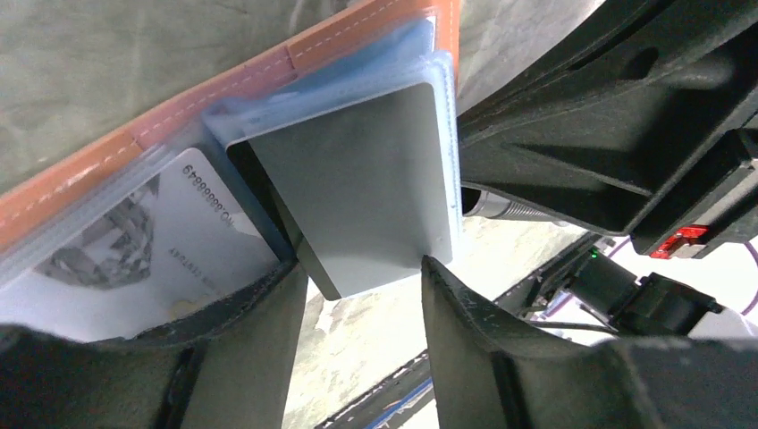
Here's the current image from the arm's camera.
width of the grey credit card at (351, 163) (cm): 4.9
the grey credit card at (351, 163) observed depth (cm): 11.0
